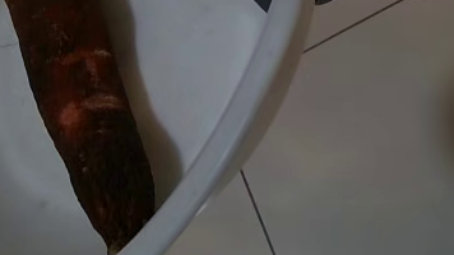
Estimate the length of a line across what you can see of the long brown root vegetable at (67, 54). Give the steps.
True size ≈ 2.2 cm
Opposite edges: (26, 67), (110, 41)
Size in pixels = √((110 - 26)² + (67 - 41)²) = 88 px
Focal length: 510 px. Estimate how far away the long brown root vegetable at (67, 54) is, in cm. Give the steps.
Distance from the camera = focal length · true size / size in pixels = 510 · 2.2 / 88 = 12.8 cm
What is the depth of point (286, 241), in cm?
59.8
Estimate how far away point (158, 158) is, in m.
0.125
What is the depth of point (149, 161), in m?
0.127
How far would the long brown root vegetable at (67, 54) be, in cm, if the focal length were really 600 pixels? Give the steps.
Distance from the camera = focal length · true size / size in pixels = 600 · 2.2 / 88 = 15.0 cm
